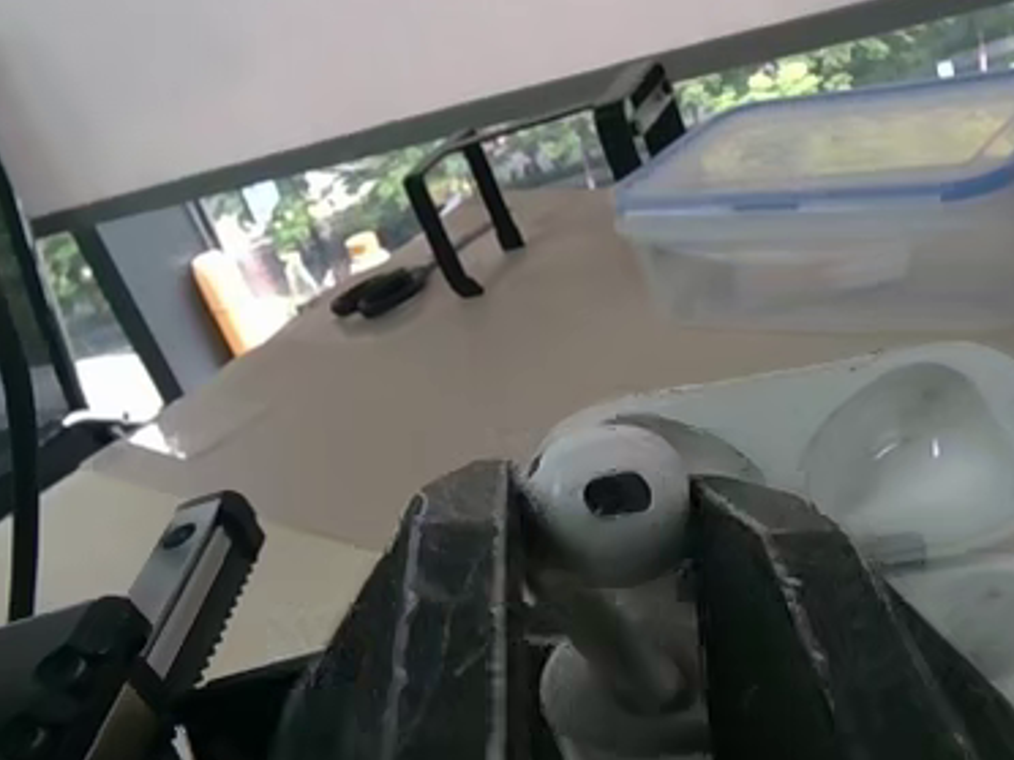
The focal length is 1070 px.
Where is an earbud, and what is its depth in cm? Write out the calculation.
Position in the image: (611, 494)
Edges: (593, 429), (632, 582)
Size in the image = sqrt((632 - 593)**2 + (582 - 429)**2) = 158 px
Real size ~ 1.5 cm
Depth = focal length * real size / size in the image = 1070 * 1.5 / 158 = 10.2 cm
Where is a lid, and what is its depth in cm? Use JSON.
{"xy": [939, 140], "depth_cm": 43.7}
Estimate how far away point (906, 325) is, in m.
0.441
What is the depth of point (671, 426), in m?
0.107
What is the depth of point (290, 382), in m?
0.658
